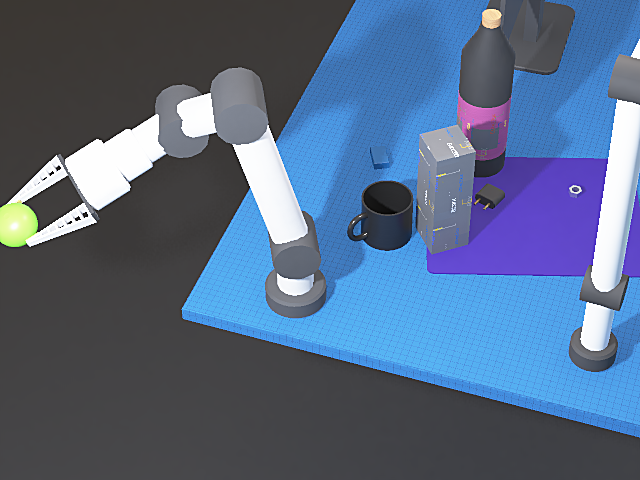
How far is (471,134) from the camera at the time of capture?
94.37 inches

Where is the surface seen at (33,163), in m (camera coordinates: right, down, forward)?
(-0.747, -0.199, 3.723)

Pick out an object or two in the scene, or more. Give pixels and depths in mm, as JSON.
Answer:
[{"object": "box", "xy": [444, 188], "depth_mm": 2232}, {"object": "block", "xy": [379, 157], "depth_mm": 2481}]

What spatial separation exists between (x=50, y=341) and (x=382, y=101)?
1110 millimetres

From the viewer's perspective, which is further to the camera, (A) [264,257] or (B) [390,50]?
(B) [390,50]

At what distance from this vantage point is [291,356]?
324.5cm

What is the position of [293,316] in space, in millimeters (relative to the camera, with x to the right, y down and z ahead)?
(-41, 119, 2230)

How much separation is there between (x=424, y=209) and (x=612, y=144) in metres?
0.524

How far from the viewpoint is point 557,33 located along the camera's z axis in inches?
107.60

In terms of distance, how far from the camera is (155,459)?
9.997 ft

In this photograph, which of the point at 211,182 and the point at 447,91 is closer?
the point at 447,91

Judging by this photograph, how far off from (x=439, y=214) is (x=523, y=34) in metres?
0.616

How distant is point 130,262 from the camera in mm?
3463

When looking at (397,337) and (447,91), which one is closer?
(397,337)

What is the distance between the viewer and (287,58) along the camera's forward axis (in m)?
4.022

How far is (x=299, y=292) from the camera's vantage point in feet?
7.291

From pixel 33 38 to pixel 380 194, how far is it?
2036 mm

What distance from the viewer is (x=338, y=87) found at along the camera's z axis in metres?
2.642
